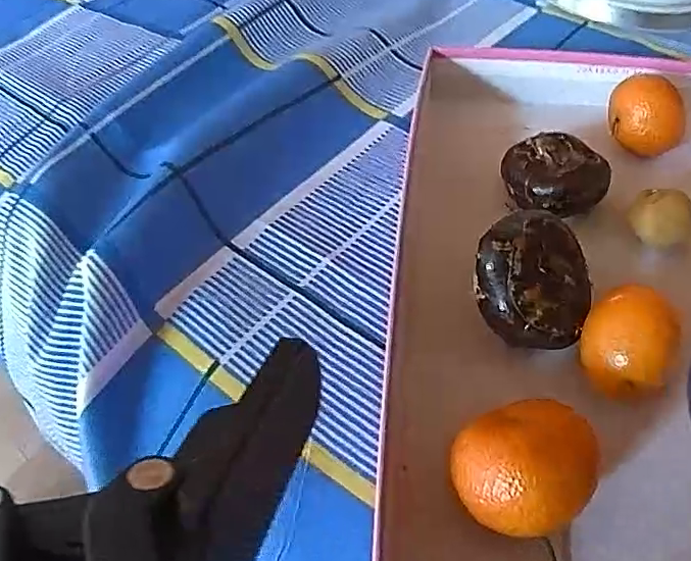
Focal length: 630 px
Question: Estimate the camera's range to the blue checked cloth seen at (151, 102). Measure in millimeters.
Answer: 318

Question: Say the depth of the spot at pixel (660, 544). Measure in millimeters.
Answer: 163

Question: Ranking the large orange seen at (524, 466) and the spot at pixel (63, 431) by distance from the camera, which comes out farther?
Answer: spot at pixel (63, 431)

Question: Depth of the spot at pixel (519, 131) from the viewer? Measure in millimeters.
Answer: 290

